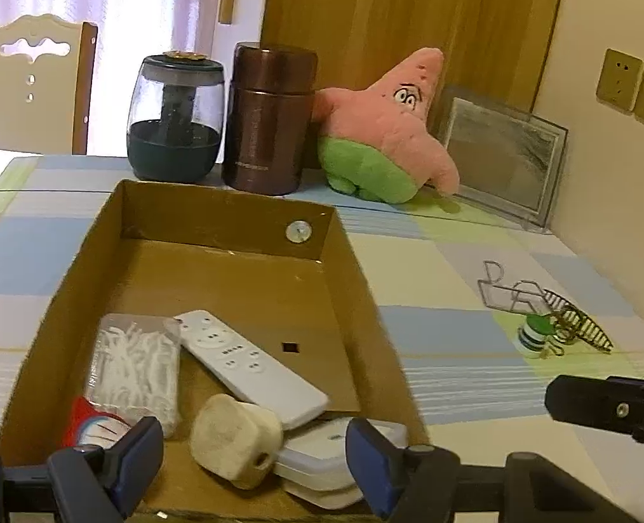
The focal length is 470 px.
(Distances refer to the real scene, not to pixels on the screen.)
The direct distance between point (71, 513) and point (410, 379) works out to 33.0 centimetres.
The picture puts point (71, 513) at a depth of 6.2 centimetres.
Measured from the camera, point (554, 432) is 34.4 centimetres away.
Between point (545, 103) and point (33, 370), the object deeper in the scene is point (545, 103).
